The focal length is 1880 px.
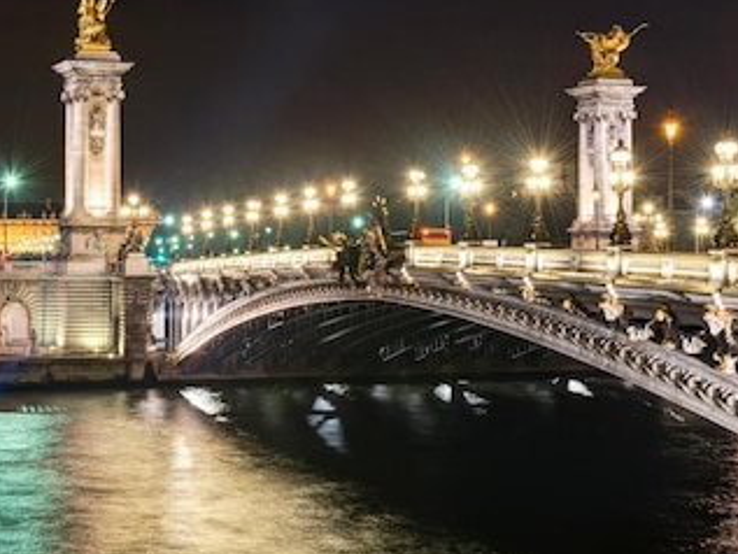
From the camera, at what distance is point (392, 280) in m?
50.6

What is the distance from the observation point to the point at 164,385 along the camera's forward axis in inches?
3143

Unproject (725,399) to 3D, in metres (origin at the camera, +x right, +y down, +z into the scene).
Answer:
(5.57, 1.91, 29.39)

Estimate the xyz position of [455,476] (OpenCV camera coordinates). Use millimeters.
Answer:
(2382, 5505, 51957)

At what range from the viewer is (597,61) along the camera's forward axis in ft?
147

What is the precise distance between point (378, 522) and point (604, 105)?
36.5ft

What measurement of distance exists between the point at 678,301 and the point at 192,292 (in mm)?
49539

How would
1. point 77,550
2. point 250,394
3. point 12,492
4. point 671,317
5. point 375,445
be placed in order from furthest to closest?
point 250,394
point 375,445
point 12,492
point 77,550
point 671,317

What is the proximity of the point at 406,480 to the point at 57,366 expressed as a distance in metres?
30.9

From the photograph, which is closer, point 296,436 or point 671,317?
point 671,317

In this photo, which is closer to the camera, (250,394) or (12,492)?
(12,492)

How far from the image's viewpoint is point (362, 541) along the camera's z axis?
1624 inches

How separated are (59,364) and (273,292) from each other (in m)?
19.5

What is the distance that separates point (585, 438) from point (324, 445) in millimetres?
8413

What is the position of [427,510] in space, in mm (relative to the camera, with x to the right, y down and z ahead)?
(1408, 5661, 45458)

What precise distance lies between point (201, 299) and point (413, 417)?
43.4 feet

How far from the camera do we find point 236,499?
4774cm

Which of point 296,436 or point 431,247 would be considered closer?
point 431,247

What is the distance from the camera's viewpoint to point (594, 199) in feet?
148

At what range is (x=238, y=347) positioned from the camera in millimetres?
79390

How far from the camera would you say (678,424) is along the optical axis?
206ft

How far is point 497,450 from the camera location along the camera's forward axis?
57.8 m

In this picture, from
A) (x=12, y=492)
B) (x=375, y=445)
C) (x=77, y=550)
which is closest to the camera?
(x=77, y=550)
